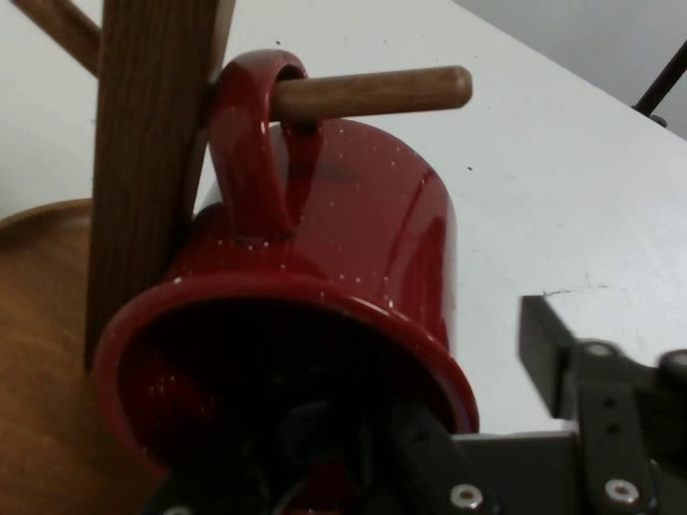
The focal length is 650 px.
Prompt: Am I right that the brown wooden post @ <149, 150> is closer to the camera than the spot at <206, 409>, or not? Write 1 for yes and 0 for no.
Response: 1

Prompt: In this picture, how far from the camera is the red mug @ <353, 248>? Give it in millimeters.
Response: 153 mm

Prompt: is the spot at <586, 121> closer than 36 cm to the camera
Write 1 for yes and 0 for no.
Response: 0

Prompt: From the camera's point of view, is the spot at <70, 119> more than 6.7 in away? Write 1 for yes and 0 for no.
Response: 1

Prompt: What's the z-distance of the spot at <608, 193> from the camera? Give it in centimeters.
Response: 45.4 cm

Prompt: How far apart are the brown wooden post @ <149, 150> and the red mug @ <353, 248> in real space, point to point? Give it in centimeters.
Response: 5.4 cm

